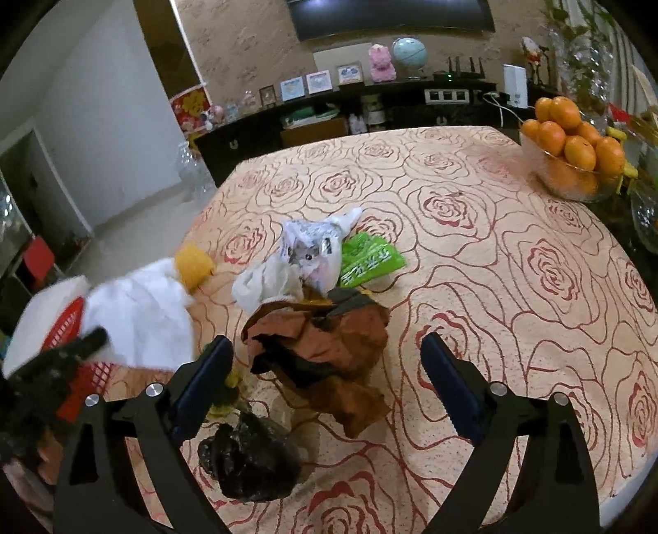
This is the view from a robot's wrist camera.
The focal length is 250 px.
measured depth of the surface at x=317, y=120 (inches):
46.8
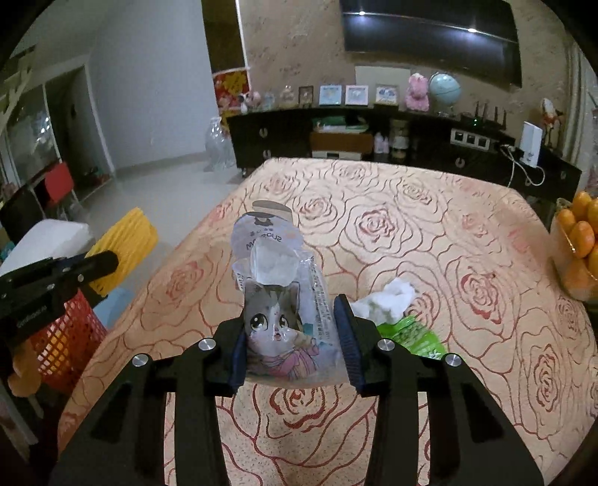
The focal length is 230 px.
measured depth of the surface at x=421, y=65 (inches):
38.5
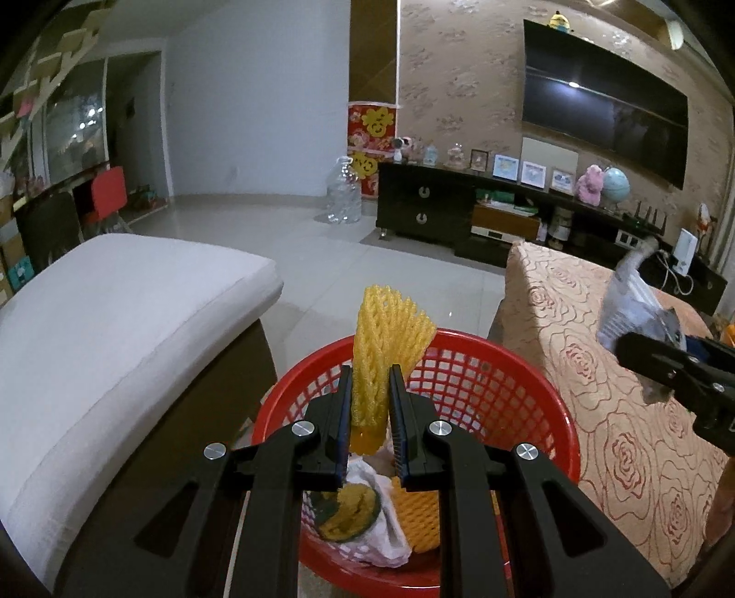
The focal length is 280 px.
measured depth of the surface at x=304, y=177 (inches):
79.9
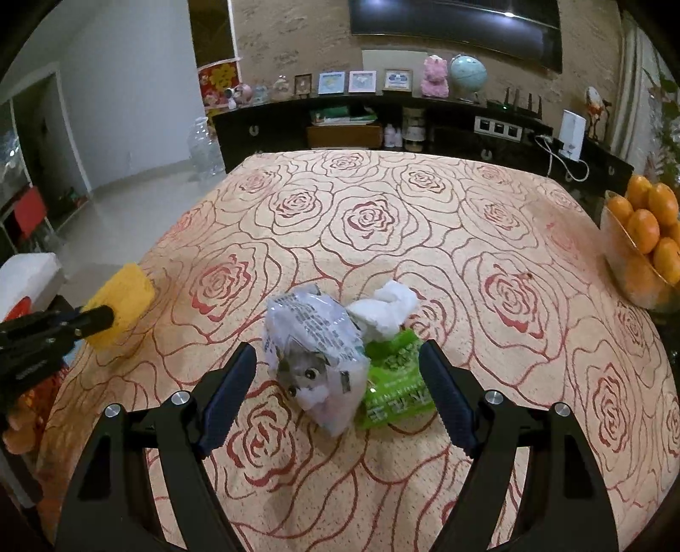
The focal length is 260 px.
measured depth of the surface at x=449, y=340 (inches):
6.6
